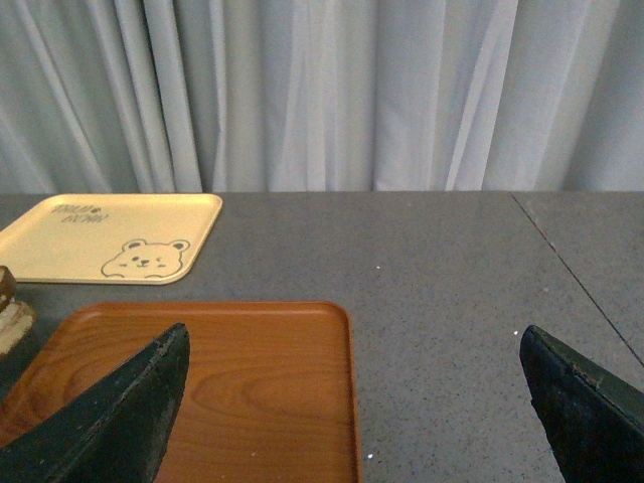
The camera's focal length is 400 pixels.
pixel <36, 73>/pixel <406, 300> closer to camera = pixel <406, 300>
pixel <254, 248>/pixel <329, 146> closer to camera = pixel <254, 248>
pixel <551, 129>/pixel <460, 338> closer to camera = pixel <460, 338>
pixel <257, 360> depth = 15.3 inches
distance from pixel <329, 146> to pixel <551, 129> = 13.9 inches
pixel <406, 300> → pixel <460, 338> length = 3.0 inches
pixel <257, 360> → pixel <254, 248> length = 8.0 inches
